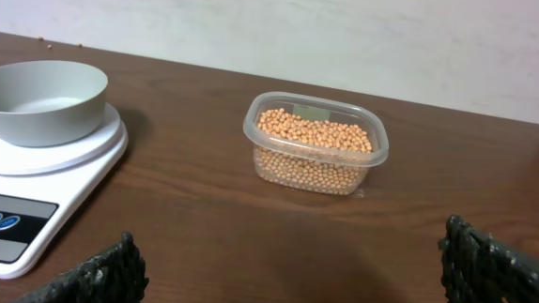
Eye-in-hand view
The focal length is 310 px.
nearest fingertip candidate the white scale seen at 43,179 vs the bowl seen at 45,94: the white scale
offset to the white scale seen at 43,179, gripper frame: left: 8.9 inches, down: 2.8 inches and forward: 6.7 inches
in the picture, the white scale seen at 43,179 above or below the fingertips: above
